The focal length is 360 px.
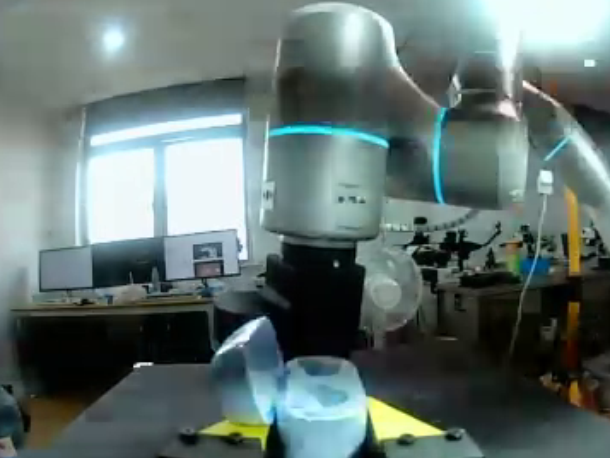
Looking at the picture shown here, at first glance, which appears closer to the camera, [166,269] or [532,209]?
[166,269]

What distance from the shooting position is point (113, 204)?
288.3 cm

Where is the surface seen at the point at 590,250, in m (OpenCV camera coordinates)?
(1.883, 0.088, 1.829)

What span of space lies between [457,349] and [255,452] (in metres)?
0.67

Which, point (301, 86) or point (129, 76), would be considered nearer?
point (301, 86)

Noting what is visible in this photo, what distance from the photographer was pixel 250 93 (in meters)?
2.89

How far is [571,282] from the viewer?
0.80m

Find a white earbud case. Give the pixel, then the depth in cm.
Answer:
(308,426), 8.6 cm

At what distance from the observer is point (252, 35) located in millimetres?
2348

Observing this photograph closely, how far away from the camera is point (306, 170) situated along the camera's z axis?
24.2cm

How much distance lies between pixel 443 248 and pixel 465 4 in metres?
1.76

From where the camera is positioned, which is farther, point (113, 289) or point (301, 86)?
point (113, 289)

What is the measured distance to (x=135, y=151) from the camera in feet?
9.60

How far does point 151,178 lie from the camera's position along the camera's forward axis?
2914 millimetres

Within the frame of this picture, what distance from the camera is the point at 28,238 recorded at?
232.8cm

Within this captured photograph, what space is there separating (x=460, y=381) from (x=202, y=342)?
194.0 centimetres

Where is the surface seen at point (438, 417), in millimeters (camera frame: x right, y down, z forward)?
(160, 224, 367)

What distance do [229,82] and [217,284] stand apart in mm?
1711
